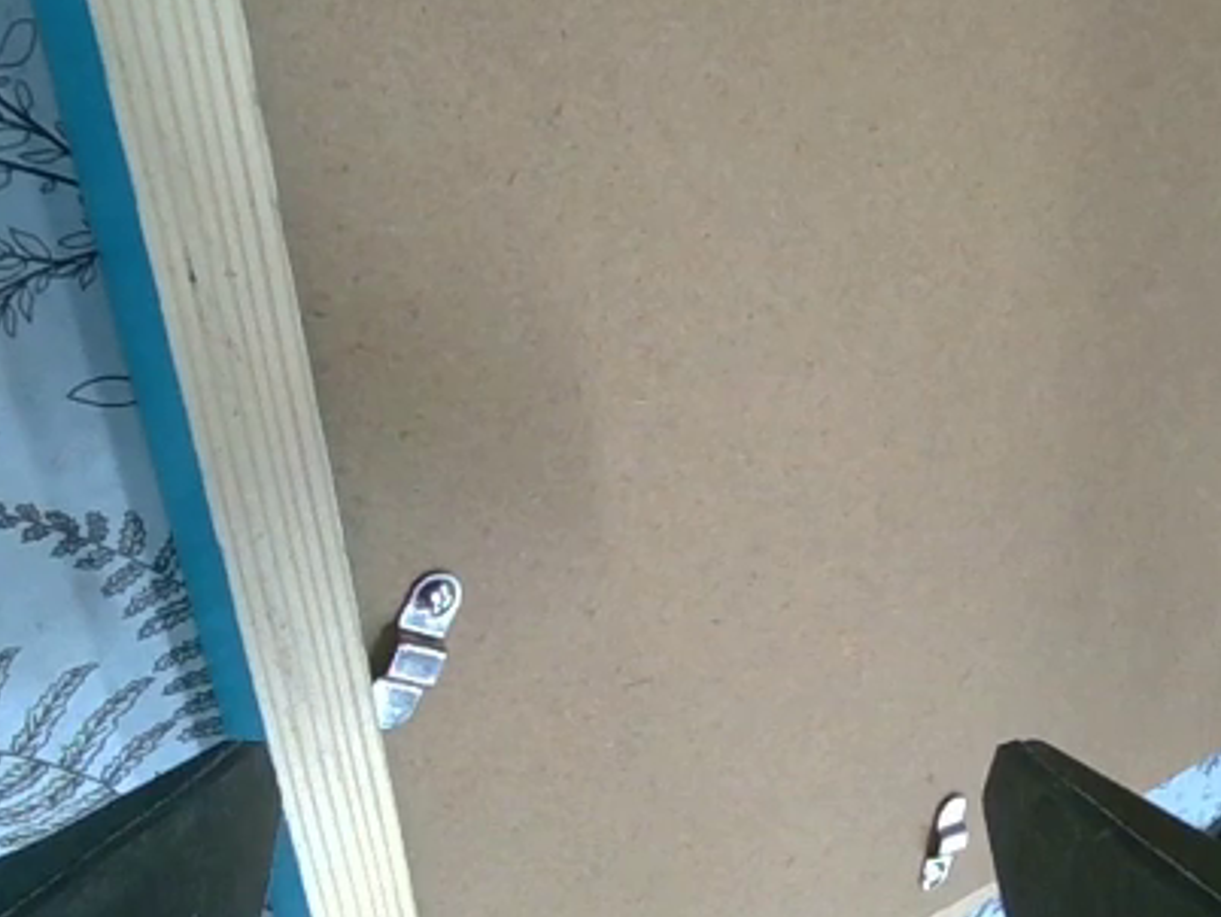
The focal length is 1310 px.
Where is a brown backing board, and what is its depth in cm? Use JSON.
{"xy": [888, 195], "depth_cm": 20.6}
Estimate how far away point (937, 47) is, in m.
0.200
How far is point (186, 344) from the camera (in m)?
0.145
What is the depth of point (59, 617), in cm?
16.0
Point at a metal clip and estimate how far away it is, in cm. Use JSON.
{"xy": [411, 669], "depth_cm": 18.4}
